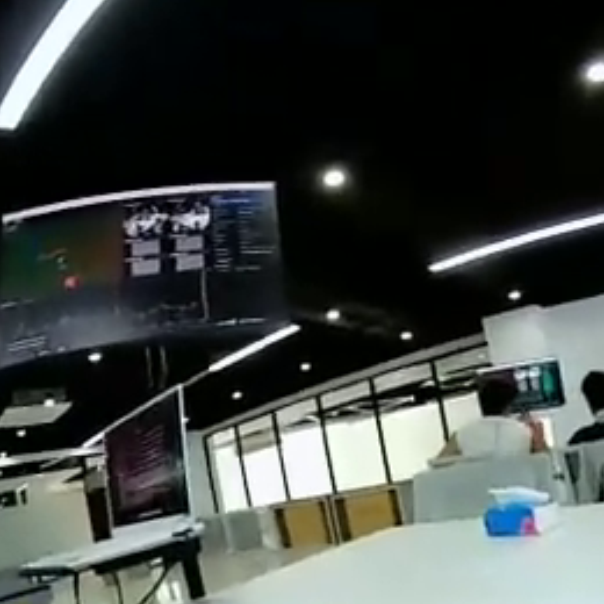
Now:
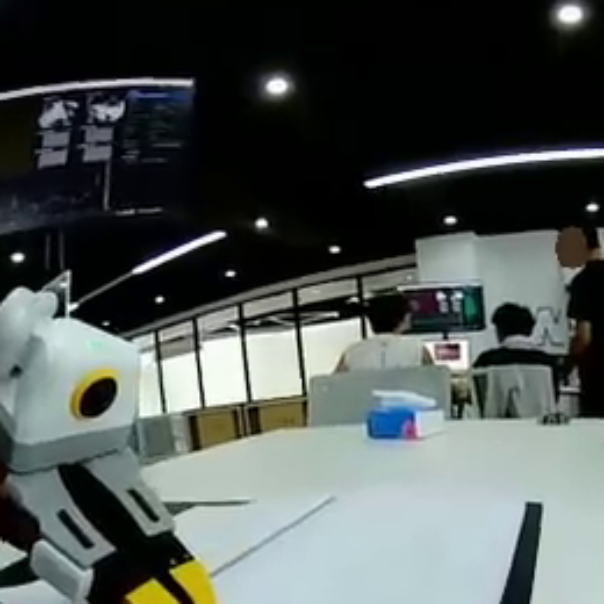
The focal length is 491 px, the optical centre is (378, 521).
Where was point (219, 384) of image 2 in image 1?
[303, 476]
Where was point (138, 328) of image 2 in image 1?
[217, 424]
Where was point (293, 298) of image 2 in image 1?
[370, 386]
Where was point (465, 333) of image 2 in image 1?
[547, 410]
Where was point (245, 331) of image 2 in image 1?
[324, 421]
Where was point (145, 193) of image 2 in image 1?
[244, 303]
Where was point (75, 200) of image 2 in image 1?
[174, 310]
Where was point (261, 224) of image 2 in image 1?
[333, 316]
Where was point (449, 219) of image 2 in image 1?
[513, 294]
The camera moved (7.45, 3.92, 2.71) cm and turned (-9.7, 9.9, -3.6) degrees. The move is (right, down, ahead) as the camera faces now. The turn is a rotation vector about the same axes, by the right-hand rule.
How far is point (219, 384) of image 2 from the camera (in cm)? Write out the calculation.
In image 1: (303, 476)
Lens distortion: too large to triangulate
Estimated depth ~ 553.1 cm
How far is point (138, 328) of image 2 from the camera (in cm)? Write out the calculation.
In image 1: (217, 424)
Lens distortion: too large to triangulate
Estimated depth ~ 536.4 cm
